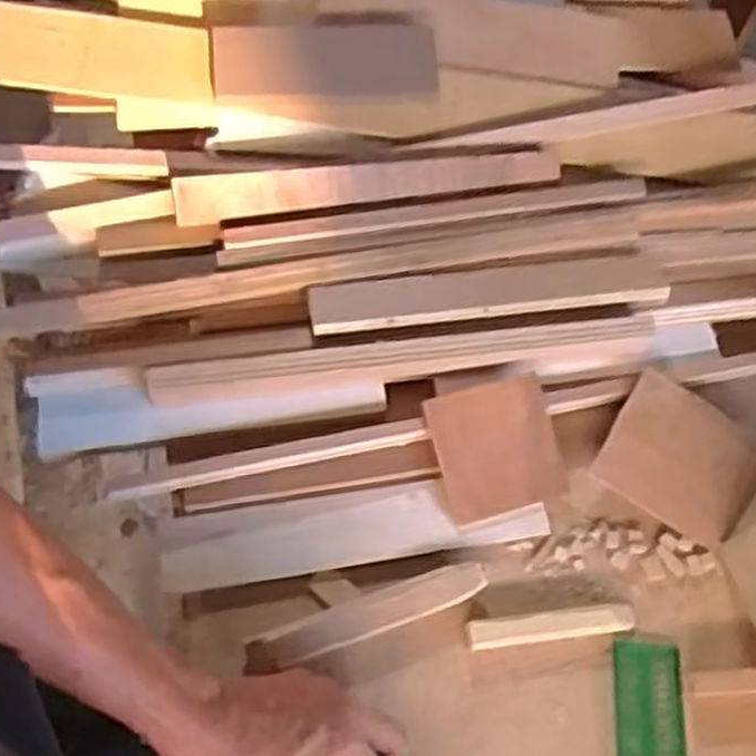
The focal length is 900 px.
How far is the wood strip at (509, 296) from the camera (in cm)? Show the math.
Endpoints: (309, 313), (665, 275)
True span ≈ 25.3 cm
Span in the image = √((665 − 309)² + (313 − 275)²) = 358 px
Depth = focal length × true span / span in the image = 900 × 25.3 / 358 = 63.6 cm
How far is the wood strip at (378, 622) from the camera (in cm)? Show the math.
Endpoints: (245, 672), (489, 581)
True span ≈ 16.7 cm
Span in the image = √((489 − 245)² + (672 − 581)²) = 260 px
Depth = focal length × true span / span in the image = 900 × 16.7 / 260 = 57.8 cm
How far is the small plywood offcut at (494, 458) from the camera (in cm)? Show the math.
Endpoints: (477, 385), (512, 512)
True span ≈ 9.0 cm
Span in the image = √((512 − 477)² + (512 − 385)²) = 132 px
Depth = focal length × true span / span in the image = 900 × 9.0 / 132 = 61.4 cm
